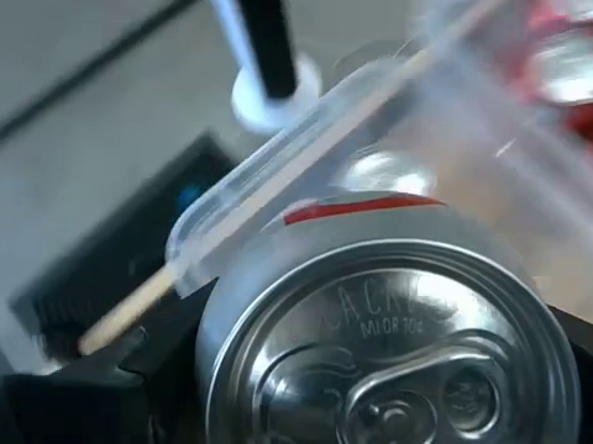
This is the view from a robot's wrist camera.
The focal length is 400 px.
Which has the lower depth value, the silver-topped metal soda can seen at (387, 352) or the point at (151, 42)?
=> silver-topped metal soda can seen at (387, 352)
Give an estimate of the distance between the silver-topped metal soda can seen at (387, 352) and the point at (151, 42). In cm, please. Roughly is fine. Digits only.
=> 162
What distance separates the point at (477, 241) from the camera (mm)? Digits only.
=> 70
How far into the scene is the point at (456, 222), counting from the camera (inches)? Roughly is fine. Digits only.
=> 3
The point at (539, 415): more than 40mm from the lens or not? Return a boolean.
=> True
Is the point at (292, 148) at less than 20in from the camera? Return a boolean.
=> True
